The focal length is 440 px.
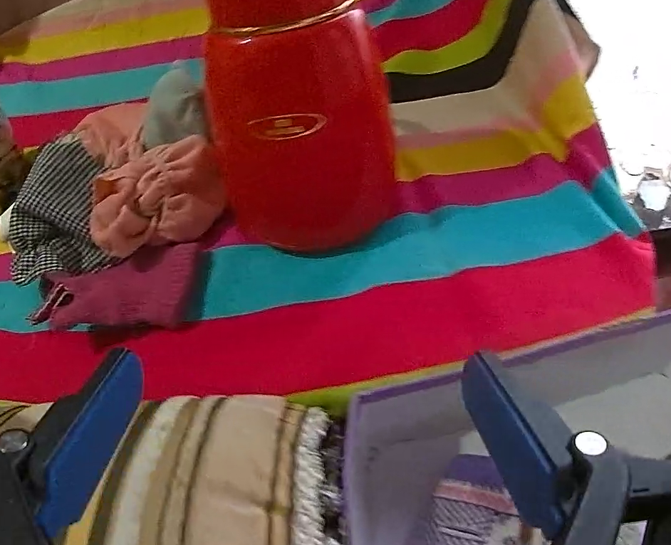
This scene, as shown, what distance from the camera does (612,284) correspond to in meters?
0.27

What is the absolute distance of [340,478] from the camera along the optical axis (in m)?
0.21

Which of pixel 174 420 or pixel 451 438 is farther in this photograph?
pixel 451 438

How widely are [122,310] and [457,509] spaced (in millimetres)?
264

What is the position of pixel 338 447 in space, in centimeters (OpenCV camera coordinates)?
(0.3, 9.4, 22.1)

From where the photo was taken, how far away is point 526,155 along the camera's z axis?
14.34 inches

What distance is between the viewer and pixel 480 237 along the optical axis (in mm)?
315

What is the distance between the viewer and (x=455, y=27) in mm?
467

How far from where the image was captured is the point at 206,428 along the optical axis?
19.5cm

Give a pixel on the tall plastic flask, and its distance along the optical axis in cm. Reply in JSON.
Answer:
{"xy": [297, 99], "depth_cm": 23.5}

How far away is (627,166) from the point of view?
0.86 m

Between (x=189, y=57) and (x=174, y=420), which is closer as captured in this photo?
(x=174, y=420)

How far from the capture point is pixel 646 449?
0.28 meters

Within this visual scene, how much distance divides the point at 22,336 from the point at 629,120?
110.4 centimetres

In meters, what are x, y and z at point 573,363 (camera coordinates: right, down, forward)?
(0.155, 0.063, 0.253)

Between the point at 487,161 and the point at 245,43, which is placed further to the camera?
the point at 487,161

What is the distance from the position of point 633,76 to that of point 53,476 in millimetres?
1030

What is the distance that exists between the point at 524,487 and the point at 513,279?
0.750 feet
